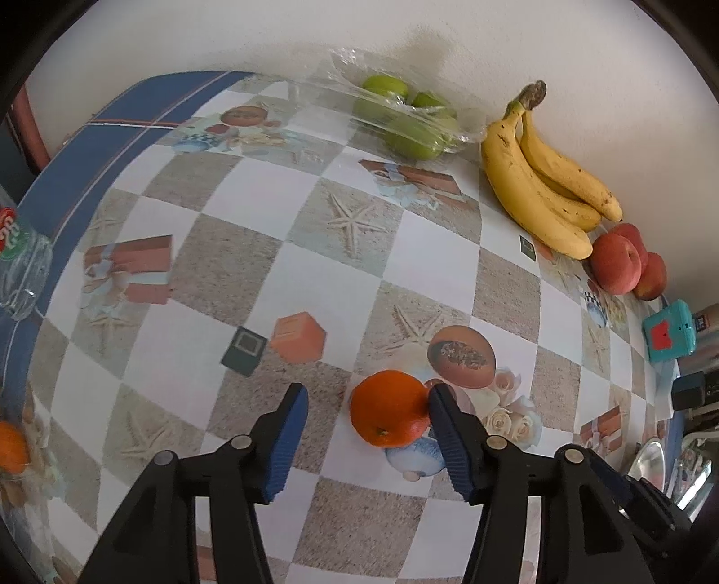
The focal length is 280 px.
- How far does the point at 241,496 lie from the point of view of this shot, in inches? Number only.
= 1.9
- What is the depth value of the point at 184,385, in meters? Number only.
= 0.129
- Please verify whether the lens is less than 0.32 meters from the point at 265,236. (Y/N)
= Y
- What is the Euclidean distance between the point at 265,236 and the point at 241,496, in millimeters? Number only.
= 153
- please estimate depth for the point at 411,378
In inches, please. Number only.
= 5.1
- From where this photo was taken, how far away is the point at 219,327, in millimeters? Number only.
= 143
